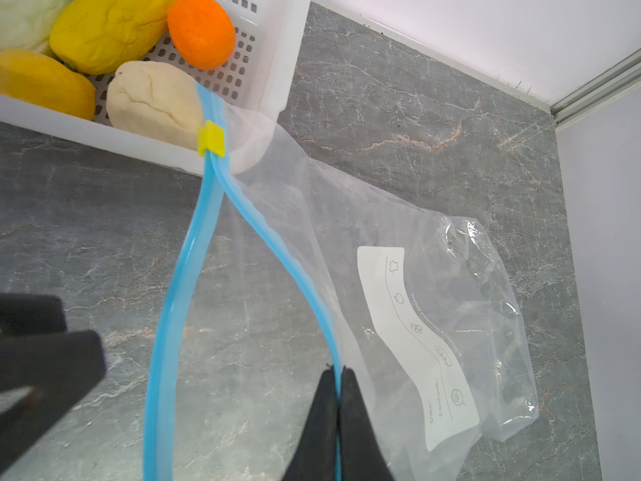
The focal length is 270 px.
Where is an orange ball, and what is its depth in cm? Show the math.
Pixel: (202, 31)
Edge pixels: (170, 35), (235, 35)
Span in the image = 235 - 170 = 65 px
True span: about 5.8 cm
Depth = focal length * true span / span in the image = 270 * 5.8 / 65 = 24.1 cm
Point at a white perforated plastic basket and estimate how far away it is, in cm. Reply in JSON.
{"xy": [250, 81], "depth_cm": 30.7}
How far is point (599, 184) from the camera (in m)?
0.446
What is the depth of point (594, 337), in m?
0.402
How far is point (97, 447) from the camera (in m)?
0.199
